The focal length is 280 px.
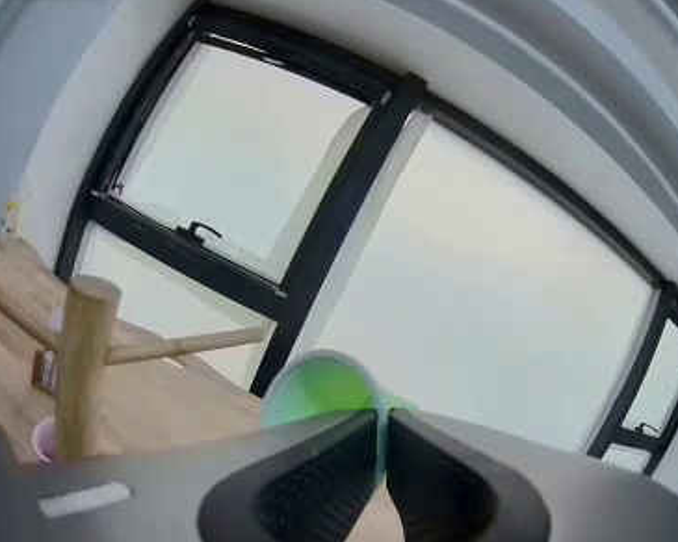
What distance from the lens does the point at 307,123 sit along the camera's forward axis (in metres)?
0.94

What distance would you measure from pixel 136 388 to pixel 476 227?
1.11m

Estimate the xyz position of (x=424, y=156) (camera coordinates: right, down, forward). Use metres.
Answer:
(0.305, -0.423, 0.955)

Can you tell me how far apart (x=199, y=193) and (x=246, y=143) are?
246 millimetres

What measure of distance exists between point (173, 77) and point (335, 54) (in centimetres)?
63.9

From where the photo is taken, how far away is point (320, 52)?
861mm

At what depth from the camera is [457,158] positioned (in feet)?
3.12

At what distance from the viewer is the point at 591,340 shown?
3.265 ft

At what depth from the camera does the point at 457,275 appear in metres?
0.98

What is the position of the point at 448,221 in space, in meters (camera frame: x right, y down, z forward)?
(0.400, -0.184, 0.972)

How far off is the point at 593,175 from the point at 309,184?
3.391ft

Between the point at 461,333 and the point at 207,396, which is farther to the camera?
the point at 461,333

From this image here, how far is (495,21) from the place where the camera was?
22.89 inches

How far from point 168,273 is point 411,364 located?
950 mm

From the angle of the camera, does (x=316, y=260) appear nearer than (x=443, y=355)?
Yes

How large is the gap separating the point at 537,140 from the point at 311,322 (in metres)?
1.02

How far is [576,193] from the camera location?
0.89 m

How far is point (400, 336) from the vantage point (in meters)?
1.00

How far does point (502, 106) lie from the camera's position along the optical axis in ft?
2.41

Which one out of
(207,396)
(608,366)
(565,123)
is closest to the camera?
(207,396)

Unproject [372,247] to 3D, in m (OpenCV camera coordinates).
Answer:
(0.117, -0.082, 0.983)

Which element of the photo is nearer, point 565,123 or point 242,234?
point 565,123

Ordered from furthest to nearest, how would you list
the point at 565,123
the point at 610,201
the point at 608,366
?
1. the point at 608,366
2. the point at 610,201
3. the point at 565,123
